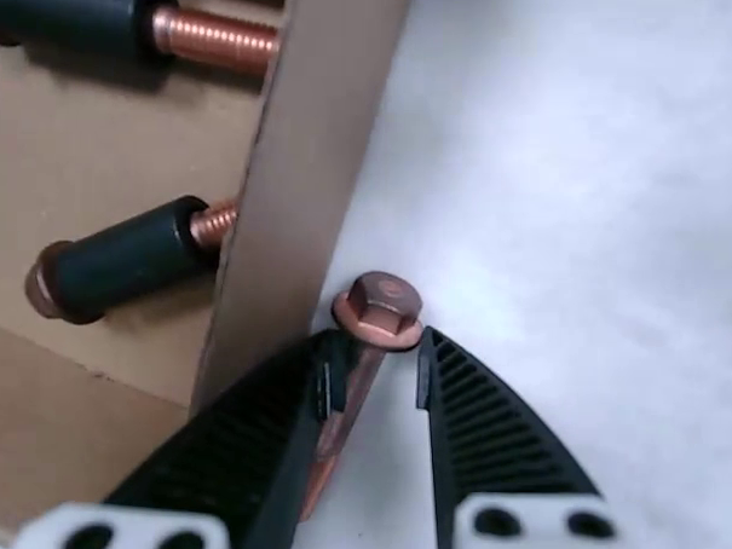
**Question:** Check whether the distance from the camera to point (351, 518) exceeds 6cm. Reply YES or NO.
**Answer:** YES

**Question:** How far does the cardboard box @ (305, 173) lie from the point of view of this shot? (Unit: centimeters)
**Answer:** about 9.5cm

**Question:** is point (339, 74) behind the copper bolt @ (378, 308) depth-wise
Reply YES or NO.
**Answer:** NO

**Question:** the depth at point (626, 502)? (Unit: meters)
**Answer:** about 0.127m

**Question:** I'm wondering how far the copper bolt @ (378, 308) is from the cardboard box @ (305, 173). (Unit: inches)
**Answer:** about 1.4in

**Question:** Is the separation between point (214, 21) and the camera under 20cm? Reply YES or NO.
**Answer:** YES

